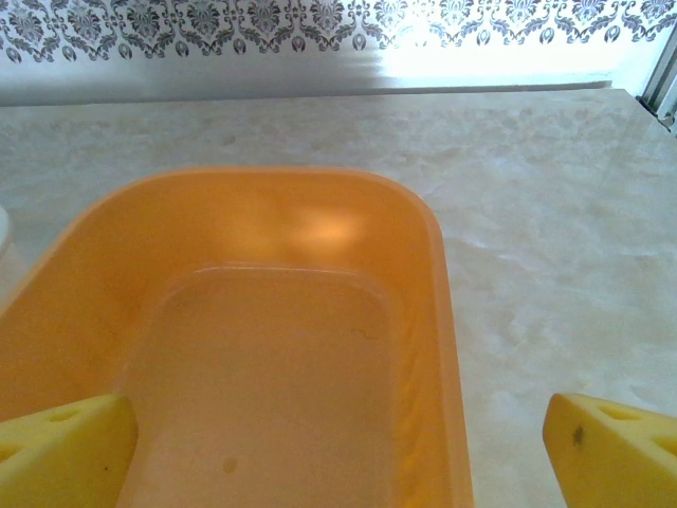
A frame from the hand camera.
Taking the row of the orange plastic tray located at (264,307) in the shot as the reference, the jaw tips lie below it.
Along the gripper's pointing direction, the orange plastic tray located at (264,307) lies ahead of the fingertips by 12.3 centimetres.
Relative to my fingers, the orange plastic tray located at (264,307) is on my left.
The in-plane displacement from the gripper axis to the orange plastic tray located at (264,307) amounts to 4.0 centimetres to the left and 5.0 centimetres down.
